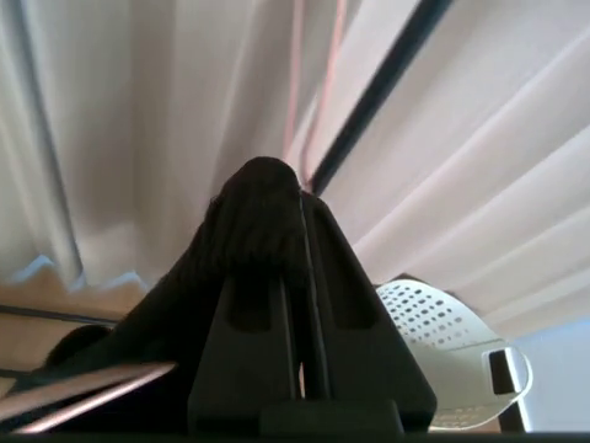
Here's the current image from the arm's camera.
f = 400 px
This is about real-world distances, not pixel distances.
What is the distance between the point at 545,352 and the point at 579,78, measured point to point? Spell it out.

One hundred four centimetres.

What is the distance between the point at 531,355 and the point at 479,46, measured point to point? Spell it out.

One hundred eighteen centimetres.

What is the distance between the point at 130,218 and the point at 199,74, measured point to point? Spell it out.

Fifty centimetres.

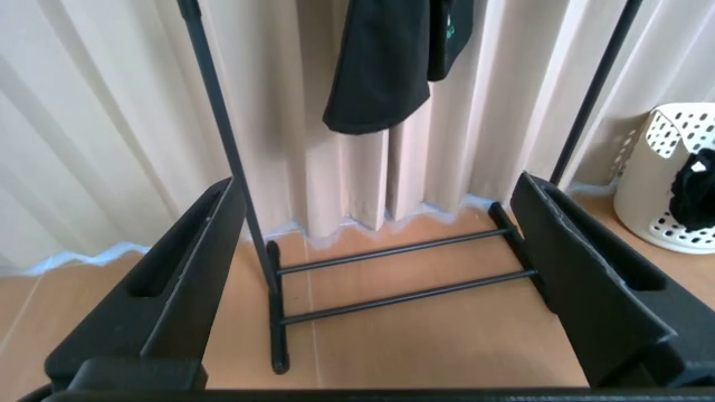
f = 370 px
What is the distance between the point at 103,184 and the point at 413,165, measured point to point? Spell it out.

Ninety-one centimetres.

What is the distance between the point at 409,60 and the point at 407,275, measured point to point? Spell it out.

Seventy-seven centimetres.

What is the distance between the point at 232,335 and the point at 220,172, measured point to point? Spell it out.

Forty-seven centimetres.

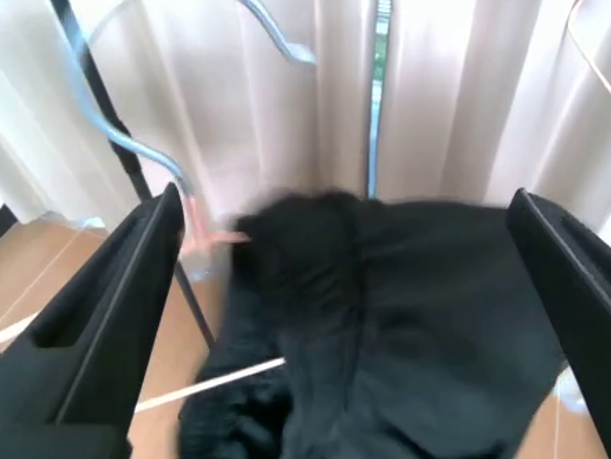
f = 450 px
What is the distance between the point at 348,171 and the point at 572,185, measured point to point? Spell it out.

Thirty-seven centimetres.

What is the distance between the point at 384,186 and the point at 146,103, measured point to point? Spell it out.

Fifty-four centimetres.

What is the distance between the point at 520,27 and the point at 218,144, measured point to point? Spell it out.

Sixty-two centimetres.

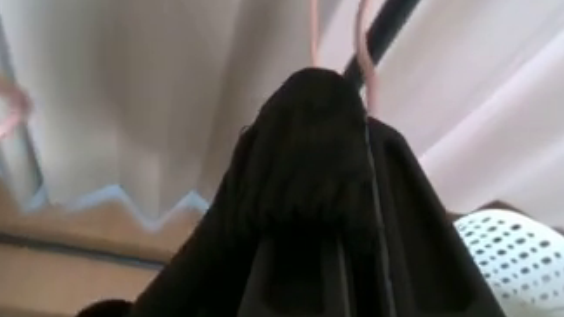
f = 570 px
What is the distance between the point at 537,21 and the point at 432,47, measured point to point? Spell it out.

Thirteen centimetres.

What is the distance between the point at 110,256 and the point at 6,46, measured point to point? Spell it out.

Fifty-nine centimetres.

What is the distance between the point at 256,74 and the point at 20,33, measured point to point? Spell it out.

Thirty-one centimetres.

